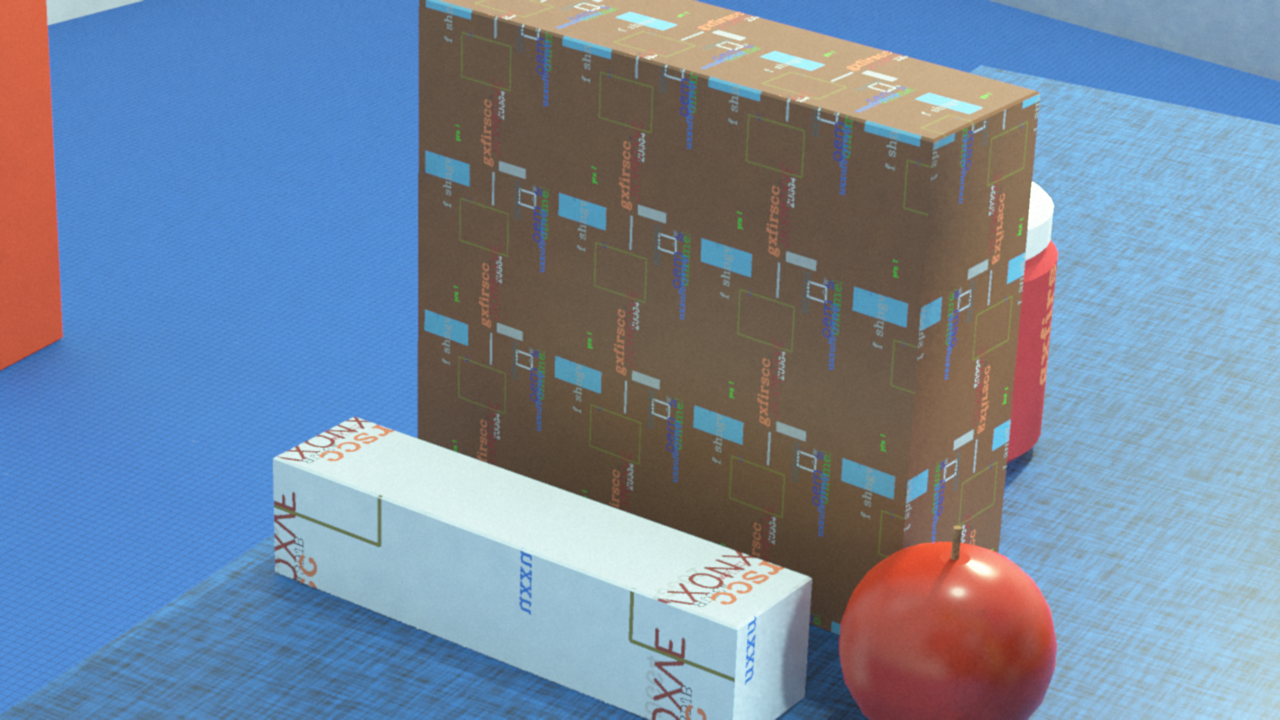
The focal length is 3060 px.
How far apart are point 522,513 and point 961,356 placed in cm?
14.7

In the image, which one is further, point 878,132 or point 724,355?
point 724,355

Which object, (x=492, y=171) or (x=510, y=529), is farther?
(x=492, y=171)

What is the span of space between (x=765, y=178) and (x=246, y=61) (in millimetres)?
3471

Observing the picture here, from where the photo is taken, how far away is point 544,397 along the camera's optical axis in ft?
3.408

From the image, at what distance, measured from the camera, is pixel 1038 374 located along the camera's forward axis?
1.097 metres

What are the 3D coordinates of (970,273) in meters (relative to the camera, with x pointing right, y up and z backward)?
(0.102, 0.027, -0.946)

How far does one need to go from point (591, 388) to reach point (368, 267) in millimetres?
2666

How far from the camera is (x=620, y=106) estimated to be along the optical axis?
97.7cm

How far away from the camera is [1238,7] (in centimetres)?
442.8

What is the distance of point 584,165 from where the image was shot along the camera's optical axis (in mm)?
995

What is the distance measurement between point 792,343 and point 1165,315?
0.323 m

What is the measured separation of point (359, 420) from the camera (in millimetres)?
1025

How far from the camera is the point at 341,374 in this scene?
3386mm

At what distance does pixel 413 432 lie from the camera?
325.7cm

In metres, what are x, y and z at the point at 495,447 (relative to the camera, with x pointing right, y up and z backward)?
(-0.050, -0.030, -1.061)

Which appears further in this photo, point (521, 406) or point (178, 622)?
point (521, 406)
